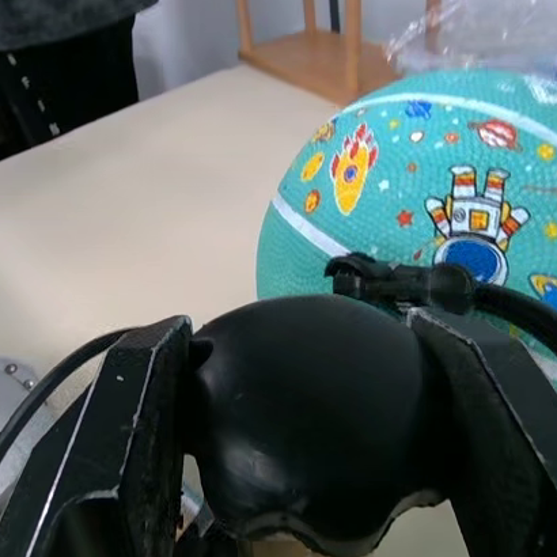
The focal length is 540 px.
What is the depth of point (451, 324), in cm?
8.5
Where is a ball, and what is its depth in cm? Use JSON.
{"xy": [497, 173], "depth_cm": 17.4}
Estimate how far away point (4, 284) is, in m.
0.46
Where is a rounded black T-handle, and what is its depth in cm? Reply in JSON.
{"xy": [313, 440], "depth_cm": 7.2}
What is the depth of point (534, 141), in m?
0.18
